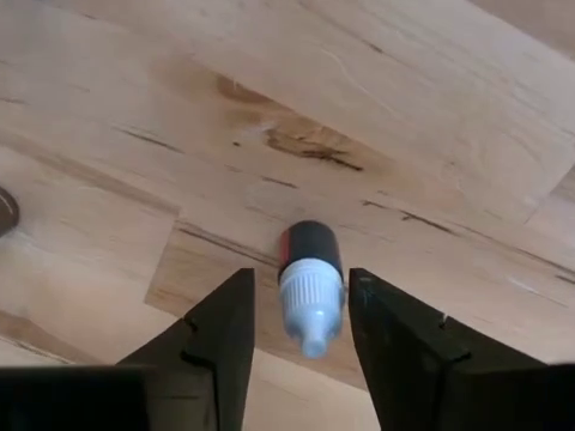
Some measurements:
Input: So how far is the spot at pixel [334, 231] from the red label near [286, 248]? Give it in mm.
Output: 21 mm
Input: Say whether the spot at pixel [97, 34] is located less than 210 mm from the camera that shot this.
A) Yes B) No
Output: A)
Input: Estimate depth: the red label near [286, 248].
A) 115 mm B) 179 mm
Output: A)
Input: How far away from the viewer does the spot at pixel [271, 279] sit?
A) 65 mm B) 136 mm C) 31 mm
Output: B)
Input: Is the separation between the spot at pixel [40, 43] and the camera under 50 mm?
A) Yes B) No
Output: B)
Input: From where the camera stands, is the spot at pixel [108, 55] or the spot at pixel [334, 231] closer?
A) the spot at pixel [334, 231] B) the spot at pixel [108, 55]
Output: B)
